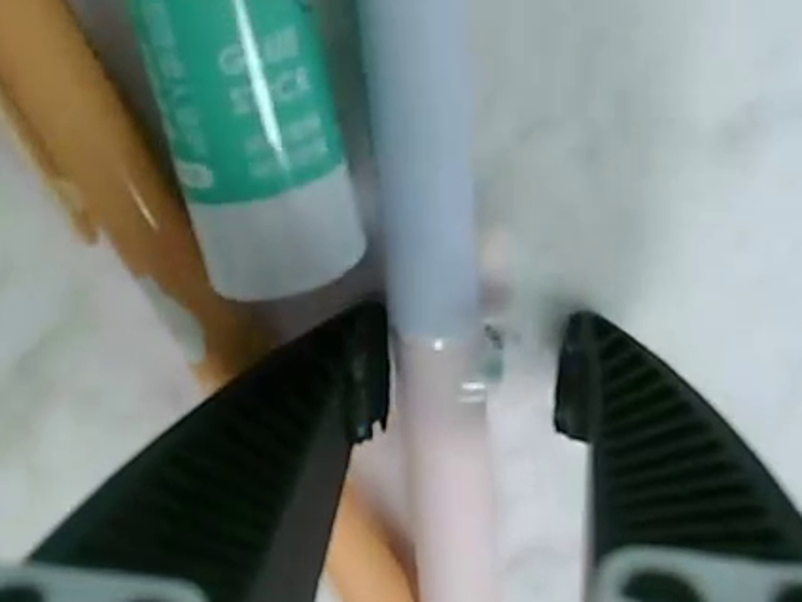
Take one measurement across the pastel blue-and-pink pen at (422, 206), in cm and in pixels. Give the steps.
Actual size ≈ 1.2 cm
Opposite edges: (381, 211), (473, 202)
Size in pixels = sqrt((473 - 381)^2 + (211 - 202)^2) = 92 px
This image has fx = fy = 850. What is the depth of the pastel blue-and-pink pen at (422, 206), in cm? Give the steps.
Depth = focal length * actual size / size in pixels = 850 * 1.2 / 92 = 11.1 cm
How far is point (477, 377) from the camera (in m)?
0.124
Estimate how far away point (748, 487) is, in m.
0.090
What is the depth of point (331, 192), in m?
0.105
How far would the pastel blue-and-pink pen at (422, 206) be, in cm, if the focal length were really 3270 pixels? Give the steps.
Depth = focal length * actual size / size in pixels = 3270 * 1.2 / 92 = 42.7 cm
